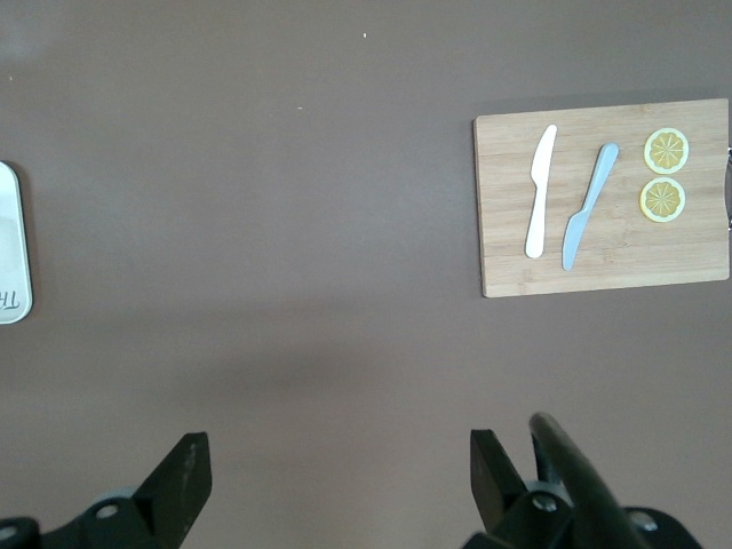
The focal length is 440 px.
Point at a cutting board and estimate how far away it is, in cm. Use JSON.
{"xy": [629, 251], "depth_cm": 58.9}
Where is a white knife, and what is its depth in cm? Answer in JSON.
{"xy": [542, 157], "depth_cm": 57.8}
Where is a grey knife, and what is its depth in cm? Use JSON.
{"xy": [609, 153], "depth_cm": 57.6}
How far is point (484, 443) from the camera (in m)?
0.136
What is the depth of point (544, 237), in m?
0.587
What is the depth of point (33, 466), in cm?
62.0
